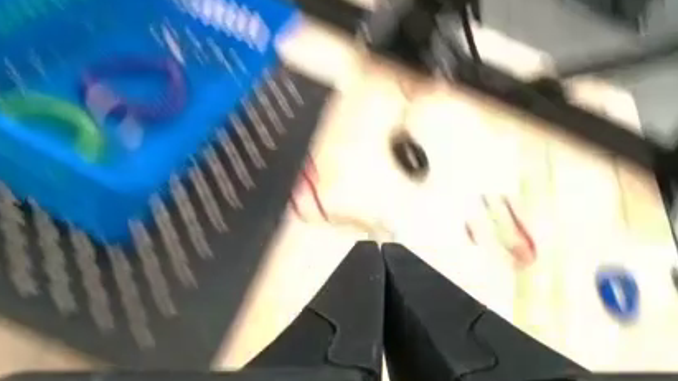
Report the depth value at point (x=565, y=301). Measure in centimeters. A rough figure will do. 48 cm.
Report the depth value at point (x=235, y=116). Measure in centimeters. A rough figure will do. 29 cm.
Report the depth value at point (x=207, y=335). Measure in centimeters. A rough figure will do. 20 cm.
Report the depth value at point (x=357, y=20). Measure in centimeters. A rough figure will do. 67 cm.
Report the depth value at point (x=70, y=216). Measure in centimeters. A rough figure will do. 21 cm.
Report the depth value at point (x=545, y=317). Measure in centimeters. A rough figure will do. 46 cm.
